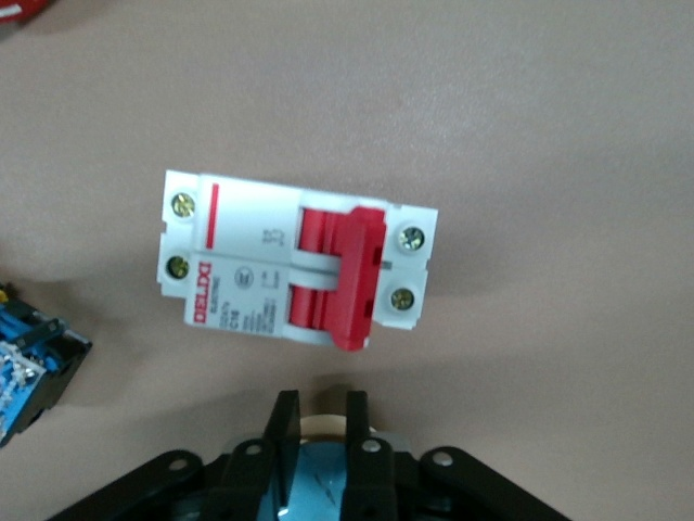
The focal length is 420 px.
Prompt: Distance of the bell at pixel (x=320, y=482) from the gripper fingertips, in centimetres? Round it. Spell it out.
Response: Three centimetres

